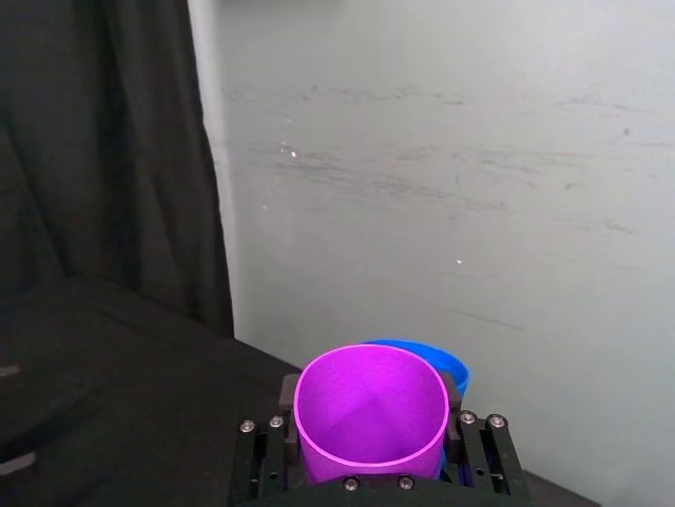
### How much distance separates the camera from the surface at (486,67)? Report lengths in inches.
21 inches

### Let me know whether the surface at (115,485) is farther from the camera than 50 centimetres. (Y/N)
N

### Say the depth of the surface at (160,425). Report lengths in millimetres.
419 millimetres

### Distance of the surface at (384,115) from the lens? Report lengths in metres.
0.63 metres

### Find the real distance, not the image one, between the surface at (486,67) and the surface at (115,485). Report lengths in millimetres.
611 millimetres

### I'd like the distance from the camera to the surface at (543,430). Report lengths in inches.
27 inches

